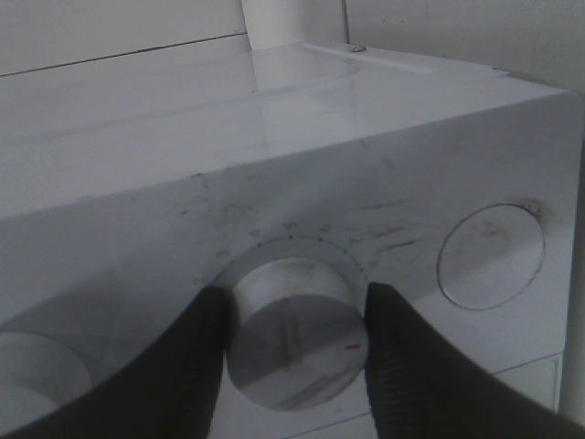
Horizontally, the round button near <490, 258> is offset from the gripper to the right.
